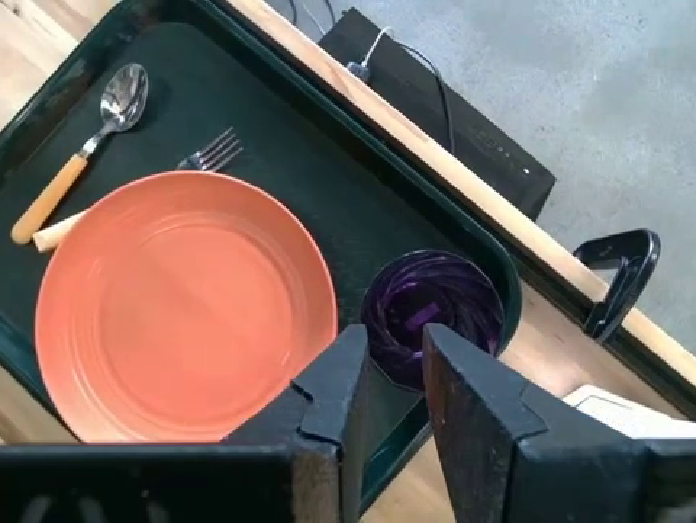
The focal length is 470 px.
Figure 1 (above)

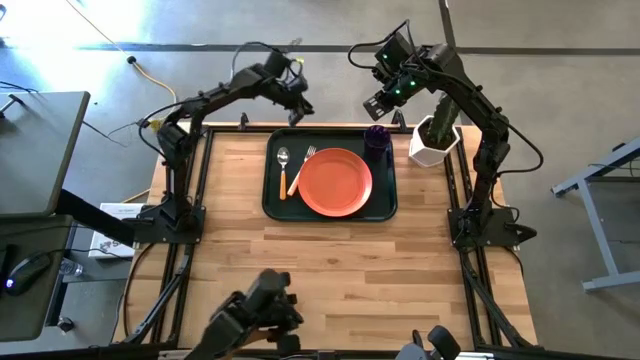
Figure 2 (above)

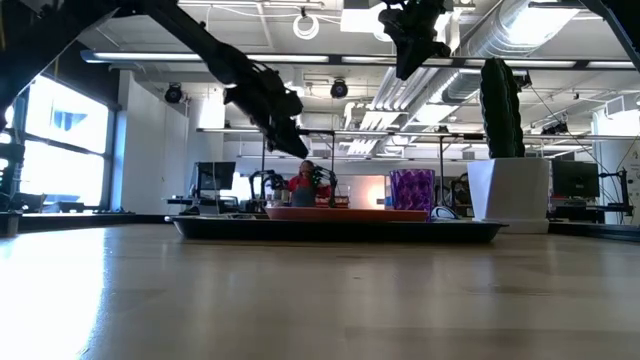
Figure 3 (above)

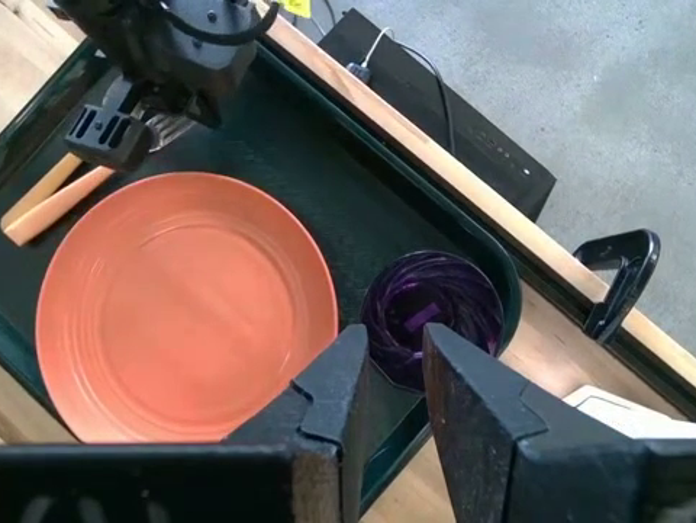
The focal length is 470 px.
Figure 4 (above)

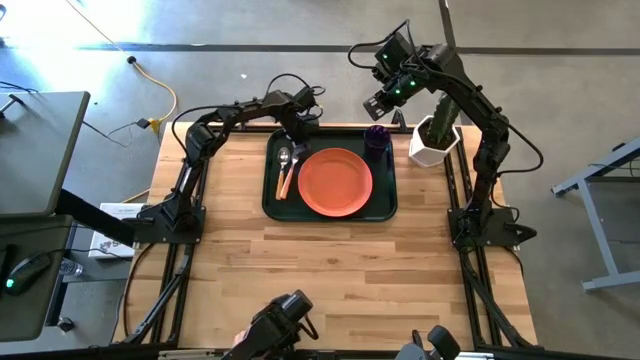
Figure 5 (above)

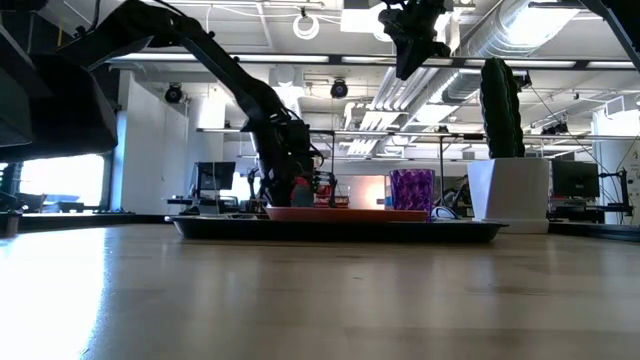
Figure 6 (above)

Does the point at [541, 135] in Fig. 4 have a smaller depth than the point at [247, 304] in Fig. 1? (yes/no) No
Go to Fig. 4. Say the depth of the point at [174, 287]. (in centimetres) Roughly 41.3 cm
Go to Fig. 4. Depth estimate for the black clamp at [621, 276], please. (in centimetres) Roughly 37.6 cm
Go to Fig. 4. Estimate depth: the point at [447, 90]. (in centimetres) Roughly 78.4 cm
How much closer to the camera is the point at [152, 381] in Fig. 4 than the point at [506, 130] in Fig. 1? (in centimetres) 86.8 cm
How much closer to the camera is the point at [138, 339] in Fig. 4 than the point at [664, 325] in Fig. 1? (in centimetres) 79.1 cm
